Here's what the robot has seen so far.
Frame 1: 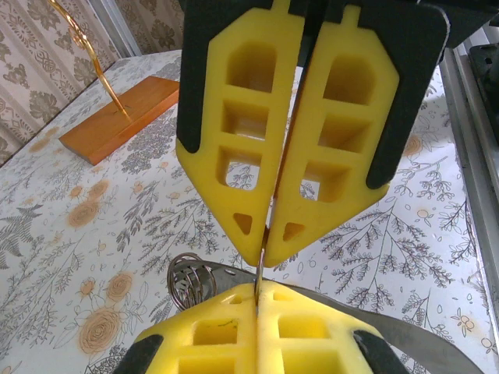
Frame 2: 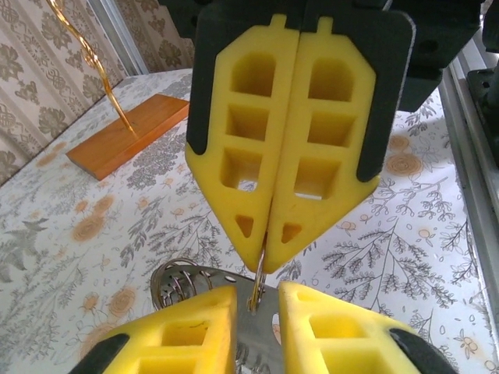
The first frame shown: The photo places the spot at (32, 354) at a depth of 27.7 cm.
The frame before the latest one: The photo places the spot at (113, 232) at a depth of 35.7 cm.
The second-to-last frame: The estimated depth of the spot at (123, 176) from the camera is 42.8 cm.
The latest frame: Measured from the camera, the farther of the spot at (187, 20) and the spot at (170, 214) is the spot at (170, 214).
